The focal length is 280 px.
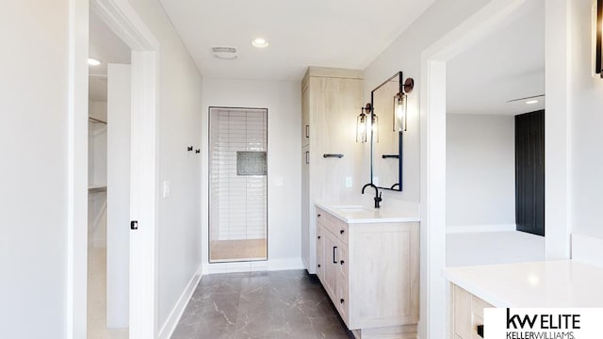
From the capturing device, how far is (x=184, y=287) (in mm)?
2787

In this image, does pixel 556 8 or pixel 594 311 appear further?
pixel 556 8

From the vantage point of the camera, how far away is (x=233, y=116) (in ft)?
14.0

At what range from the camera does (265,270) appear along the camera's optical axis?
12.4 ft

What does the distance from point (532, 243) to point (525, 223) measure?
3.78ft

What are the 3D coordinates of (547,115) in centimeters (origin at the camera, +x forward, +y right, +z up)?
(122, 106, 23)

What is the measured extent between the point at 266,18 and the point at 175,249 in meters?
2.08

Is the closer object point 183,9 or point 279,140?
point 183,9

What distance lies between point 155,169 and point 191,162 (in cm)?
118

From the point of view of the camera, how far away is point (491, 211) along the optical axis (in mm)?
6133

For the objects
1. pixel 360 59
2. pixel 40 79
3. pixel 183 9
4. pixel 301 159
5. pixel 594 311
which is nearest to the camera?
pixel 594 311

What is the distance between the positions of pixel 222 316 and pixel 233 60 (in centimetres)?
260

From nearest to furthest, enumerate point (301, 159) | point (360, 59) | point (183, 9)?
point (183, 9)
point (360, 59)
point (301, 159)

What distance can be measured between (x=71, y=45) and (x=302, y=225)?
3114 mm

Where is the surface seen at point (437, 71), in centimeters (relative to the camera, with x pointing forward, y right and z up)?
(205, 98, 71)

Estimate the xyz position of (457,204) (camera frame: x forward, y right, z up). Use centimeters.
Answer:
(604, 331, -75)

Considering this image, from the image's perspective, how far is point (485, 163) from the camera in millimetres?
6141

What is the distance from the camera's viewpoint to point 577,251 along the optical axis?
1092mm

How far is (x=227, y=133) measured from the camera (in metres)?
4.26

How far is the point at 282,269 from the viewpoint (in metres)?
3.80

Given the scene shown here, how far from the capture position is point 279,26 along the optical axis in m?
2.40

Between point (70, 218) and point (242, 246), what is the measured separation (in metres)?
3.47

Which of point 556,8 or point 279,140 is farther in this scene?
point 279,140
